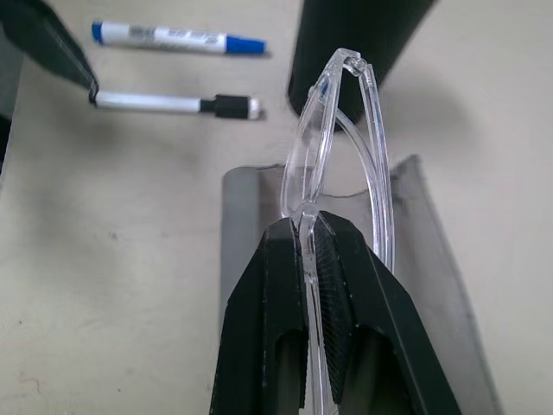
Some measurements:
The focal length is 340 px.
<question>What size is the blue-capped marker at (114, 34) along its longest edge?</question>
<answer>13 centimetres</answer>
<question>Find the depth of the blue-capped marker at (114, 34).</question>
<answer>25 centimetres</answer>
